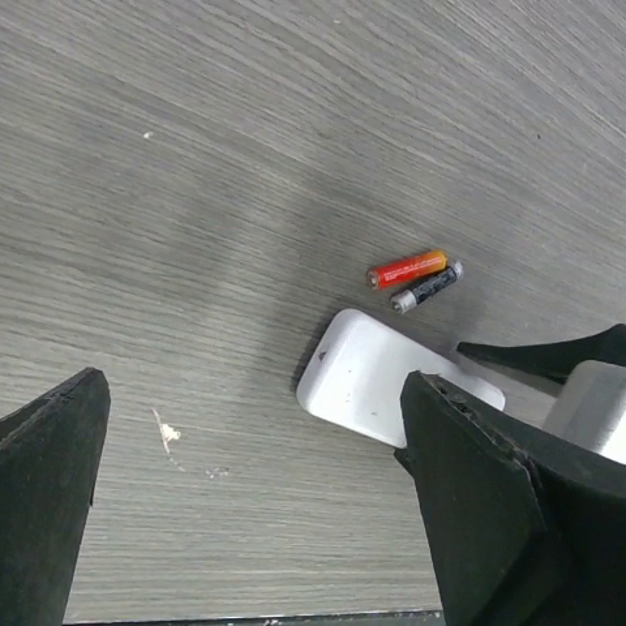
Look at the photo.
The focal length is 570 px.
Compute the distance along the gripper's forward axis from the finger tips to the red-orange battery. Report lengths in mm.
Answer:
120
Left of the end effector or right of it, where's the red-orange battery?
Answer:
right
